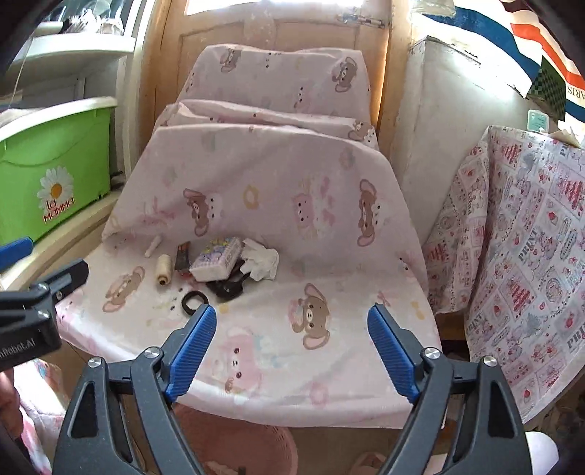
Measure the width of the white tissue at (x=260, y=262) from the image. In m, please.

About 0.054 metres

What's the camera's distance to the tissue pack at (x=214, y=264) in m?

About 0.269 metres

